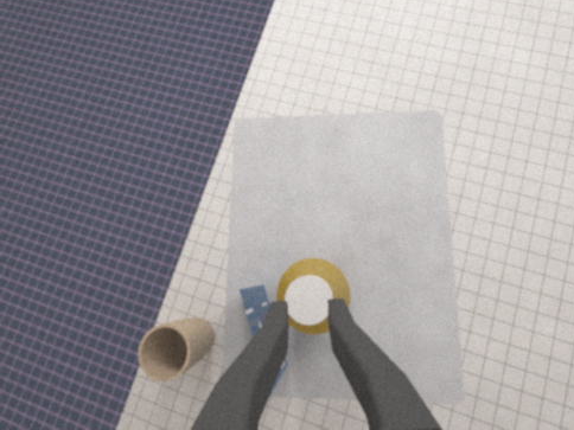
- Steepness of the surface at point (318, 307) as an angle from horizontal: 0°
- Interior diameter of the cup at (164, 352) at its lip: 40mm
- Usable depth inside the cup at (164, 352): 61mm
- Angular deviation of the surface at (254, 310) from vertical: 0°
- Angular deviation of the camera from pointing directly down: 13°
